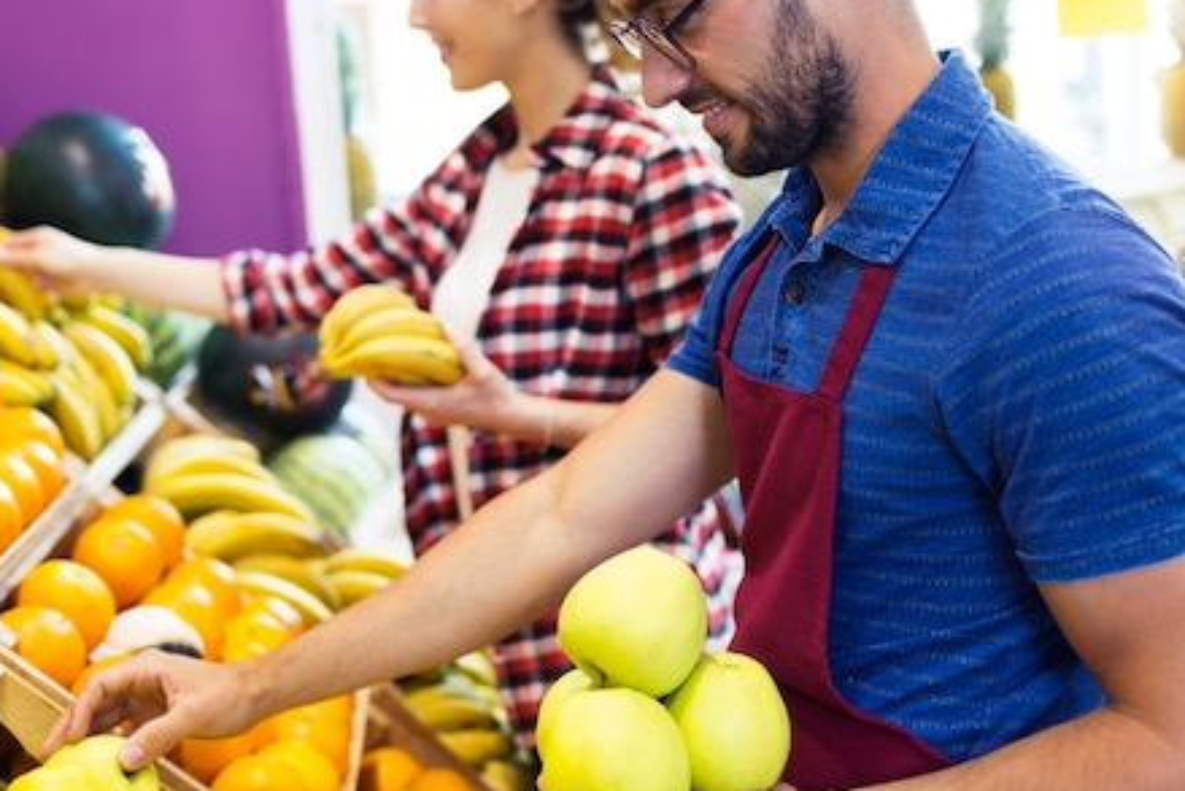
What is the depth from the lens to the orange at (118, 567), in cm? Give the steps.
Edge pixels: (90, 523), (153, 587)
Physical size parallel to the image plane ~ 12.5 cm
Apparent size = sqrt((153 - 90)**2 + (587 - 523)**2) = 90 px
Focal length ~ 1510 px
Distance = focal length * physical size / apparent size = 1510 * 12.5 / 90 = 209.7 cm
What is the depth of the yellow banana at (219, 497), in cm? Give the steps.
Edge pixels: (150, 492), (294, 497)
Physical size parallel to the image plane ~ 25.2 cm
Apparent size = sqrt((294 - 150)**2 + (497 - 492)**2) = 144 px
Distance = focal length * physical size / apparent size = 1510 * 25.2 / 144 = 264.2 cm
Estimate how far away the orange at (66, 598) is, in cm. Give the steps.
Edge pixels: (28, 573), (110, 624)
Physical size parallel to the image plane ~ 12.2 cm
Apparent size = sqrt((110 - 28)**2 + (624 - 573)**2) = 97 px
Distance = focal length * physical size / apparent size = 1510 * 12.2 / 97 = 189.9 cm
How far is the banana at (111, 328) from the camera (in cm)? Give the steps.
Edge pixels: (78, 309), (150, 364)
Physical size parallel to the image plane ~ 17.4 cm
Apparent size = sqrt((150 - 78)**2 + (364 - 309)**2) = 91 px
Distance = focal length * physical size / apparent size = 1510 * 17.4 / 91 = 288.7 cm
